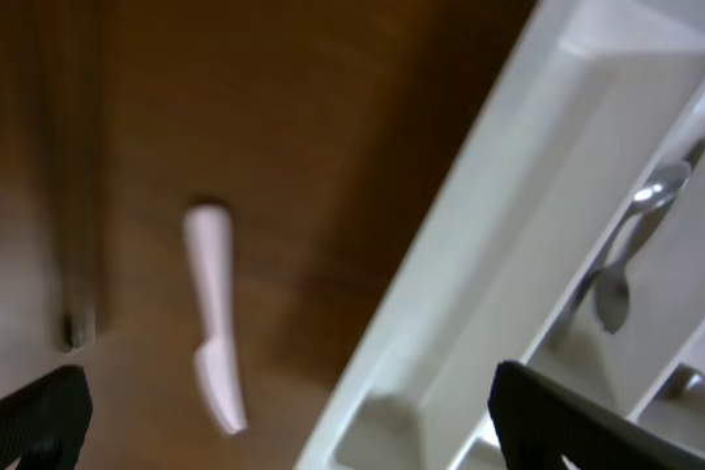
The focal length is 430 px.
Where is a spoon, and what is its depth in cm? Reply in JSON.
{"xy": [656, 195], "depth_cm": 26.4}
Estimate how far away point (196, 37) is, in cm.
25.0
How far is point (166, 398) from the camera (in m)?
0.316
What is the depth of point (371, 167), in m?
0.270
